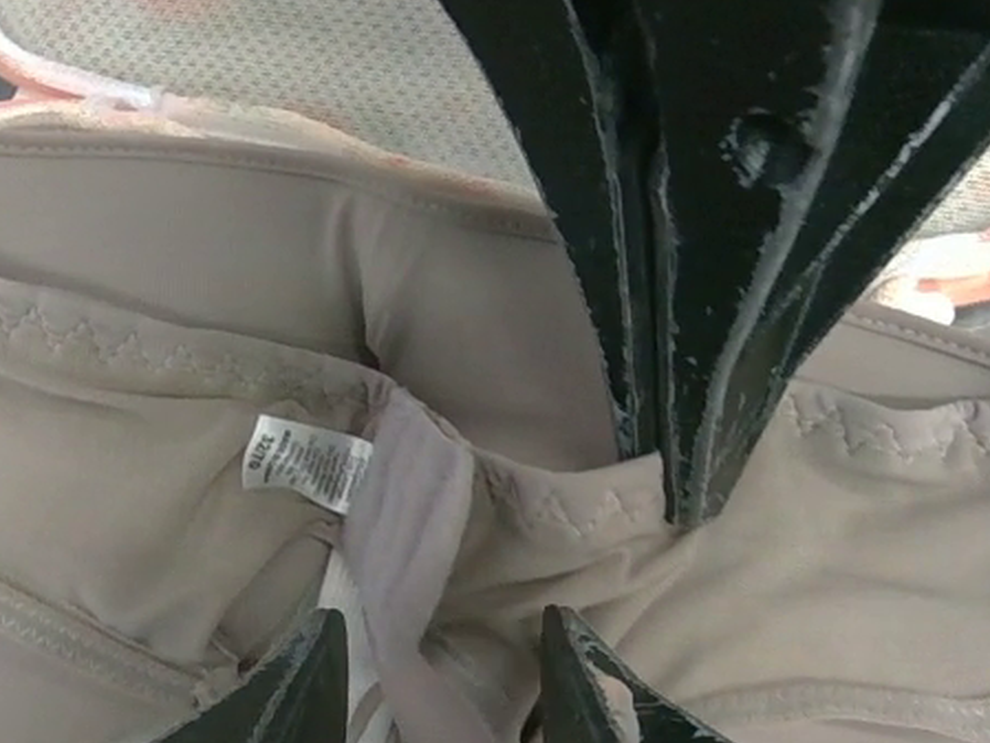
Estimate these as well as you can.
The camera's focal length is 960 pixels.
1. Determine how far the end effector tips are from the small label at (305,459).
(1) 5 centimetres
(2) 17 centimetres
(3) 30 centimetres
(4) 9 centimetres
1
